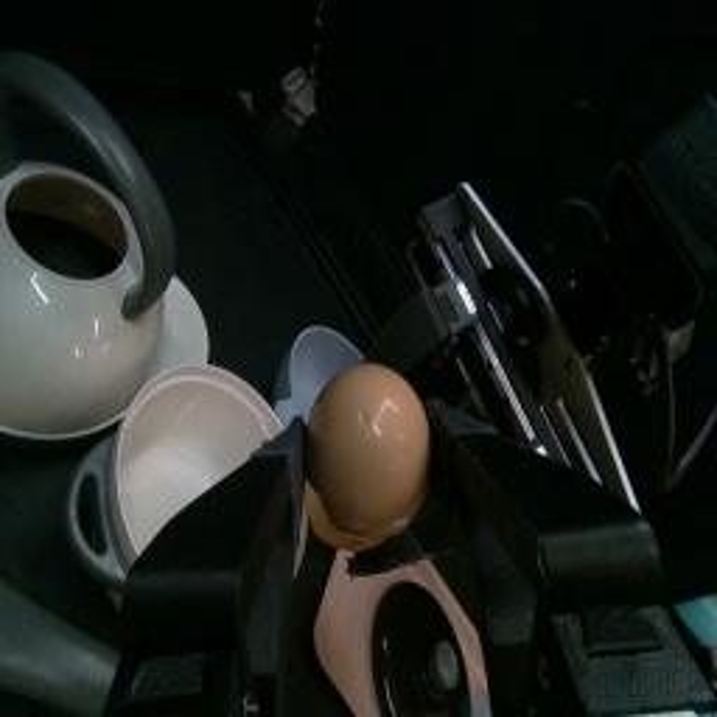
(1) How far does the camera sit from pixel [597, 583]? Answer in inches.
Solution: It's roughly 2.8 inches from the lens.
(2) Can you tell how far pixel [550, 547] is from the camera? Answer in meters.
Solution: 0.073 meters.
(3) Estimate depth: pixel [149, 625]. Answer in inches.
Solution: It's roughly 2.7 inches from the lens.
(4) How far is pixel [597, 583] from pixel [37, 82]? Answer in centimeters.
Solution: 23.3 centimeters
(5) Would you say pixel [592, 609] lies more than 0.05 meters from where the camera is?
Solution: yep
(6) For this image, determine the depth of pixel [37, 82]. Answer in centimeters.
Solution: Somewhere near 18.0 centimeters.
